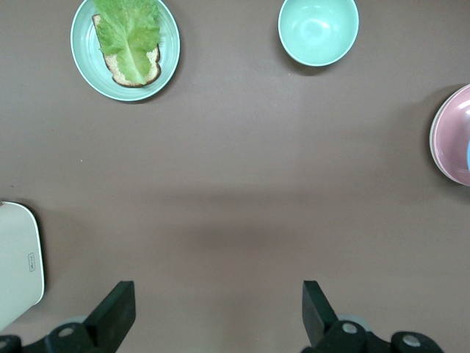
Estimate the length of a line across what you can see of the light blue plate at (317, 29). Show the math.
Real span ≈ 13.0 cm
Edge pixels: (279, 33), (357, 33)
Apparent span = 357 - 279 = 78 px
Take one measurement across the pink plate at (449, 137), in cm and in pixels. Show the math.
Real span ≈ 14.9 cm
Edge pixels: (449, 97), (449, 177)
Apparent span = 177 - 97 = 80 px
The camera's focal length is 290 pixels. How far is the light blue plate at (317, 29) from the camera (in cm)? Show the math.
Distance = focal length · real span / apparent span = 290 · 13.0 / 78 = 48.3 cm
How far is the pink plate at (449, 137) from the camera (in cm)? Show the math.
Distance = focal length · real span / apparent span = 290 · 14.9 / 80 = 54.0 cm
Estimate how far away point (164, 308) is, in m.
0.625
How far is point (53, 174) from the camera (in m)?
0.579
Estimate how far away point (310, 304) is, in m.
0.132
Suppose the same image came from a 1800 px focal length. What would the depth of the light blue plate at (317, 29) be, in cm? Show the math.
Distance = focal length · real span / apparent span = 1800 · 13.0 / 78 = 300.0 cm
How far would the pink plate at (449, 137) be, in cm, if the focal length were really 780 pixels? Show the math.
Distance = focal length · real span / apparent span = 780 · 14.9 / 80 = 145.3 cm
